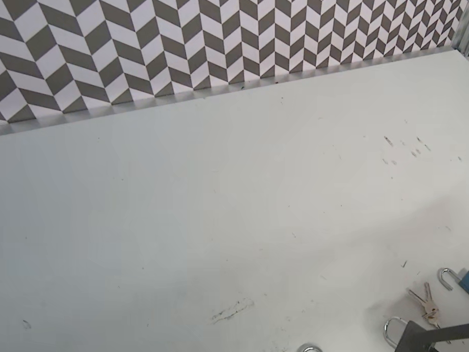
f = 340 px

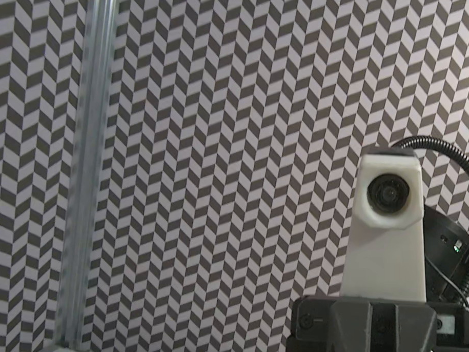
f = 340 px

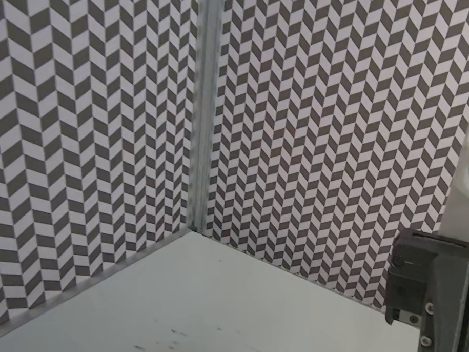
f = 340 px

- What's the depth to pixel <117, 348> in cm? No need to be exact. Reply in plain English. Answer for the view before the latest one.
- Measured from the camera, pixel <117, 348> is 87 centimeters away.
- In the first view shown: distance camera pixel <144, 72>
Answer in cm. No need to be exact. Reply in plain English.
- The camera is separated from pixel <144, 72> by 54 centimeters.
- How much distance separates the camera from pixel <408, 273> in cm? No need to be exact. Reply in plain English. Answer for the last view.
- The image puts pixel <408, 273> at a depth of 18 centimeters.
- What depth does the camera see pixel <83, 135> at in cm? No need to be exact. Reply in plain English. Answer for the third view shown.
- Looking through the camera, pixel <83, 135> is about 69 centimeters away.
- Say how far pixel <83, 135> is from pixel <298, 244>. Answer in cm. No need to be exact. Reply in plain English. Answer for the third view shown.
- Measured point to point, pixel <83, 135> and pixel <298, 244> are 45 centimeters apart.
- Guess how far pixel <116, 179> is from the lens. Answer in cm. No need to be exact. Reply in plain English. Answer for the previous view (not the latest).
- Measured from the camera, pixel <116, 179> is 84 centimeters away.
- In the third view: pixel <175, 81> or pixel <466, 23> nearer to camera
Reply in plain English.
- Between pixel <175, 81> and pixel <466, 23>, the one more in the foreground is pixel <466, 23>.
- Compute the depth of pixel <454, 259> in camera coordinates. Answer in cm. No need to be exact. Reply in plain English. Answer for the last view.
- Pixel <454, 259> sits 16 centimeters from the camera.
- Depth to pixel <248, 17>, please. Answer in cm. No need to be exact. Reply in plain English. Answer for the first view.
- The range from the camera to pixel <248, 17> is 52 centimeters.
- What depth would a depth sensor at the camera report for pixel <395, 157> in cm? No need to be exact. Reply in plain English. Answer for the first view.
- The estimated depth of pixel <395, 157> from the camera is 46 centimeters.
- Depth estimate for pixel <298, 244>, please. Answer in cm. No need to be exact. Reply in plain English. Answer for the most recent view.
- From where the picture was taken, pixel <298, 244> is about 84 centimeters away.
